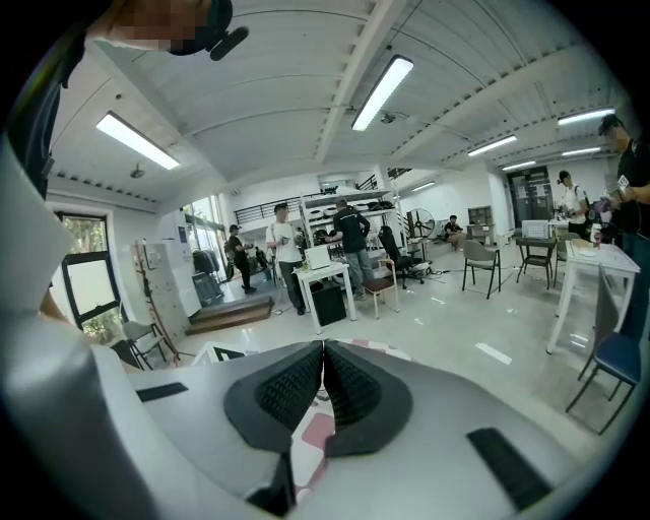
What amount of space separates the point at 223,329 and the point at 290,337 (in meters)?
1.42

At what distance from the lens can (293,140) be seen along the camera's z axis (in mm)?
2144

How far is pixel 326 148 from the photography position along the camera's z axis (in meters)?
2.35

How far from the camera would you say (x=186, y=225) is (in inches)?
130.70

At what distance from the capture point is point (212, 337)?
6.666ft

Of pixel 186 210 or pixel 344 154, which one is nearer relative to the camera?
pixel 344 154

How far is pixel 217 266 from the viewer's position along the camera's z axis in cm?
431.5

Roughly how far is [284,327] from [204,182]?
124.15 inches

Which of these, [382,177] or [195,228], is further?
[195,228]

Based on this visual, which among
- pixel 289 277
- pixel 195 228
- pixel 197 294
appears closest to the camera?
pixel 289 277

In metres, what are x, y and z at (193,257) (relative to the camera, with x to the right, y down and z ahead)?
(-3.712, -0.114, 3.494)

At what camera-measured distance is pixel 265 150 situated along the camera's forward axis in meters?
2.21

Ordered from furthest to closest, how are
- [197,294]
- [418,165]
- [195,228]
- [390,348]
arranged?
[195,228]
[418,165]
[197,294]
[390,348]

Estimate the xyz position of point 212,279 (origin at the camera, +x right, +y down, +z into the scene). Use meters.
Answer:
(-3.121, 0.503, 3.637)

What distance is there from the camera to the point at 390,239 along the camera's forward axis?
2.48m

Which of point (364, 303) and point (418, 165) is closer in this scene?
point (364, 303)

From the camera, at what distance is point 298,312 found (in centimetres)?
244.7

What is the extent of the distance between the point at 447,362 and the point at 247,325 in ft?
9.05

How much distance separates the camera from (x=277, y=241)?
6.863 ft

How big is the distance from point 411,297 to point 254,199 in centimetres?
622.9

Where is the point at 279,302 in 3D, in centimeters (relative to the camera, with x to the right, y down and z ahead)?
(-98.1, 85.7, 309.4)

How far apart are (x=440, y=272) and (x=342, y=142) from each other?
325.8cm

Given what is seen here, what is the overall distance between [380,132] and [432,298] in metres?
3.04
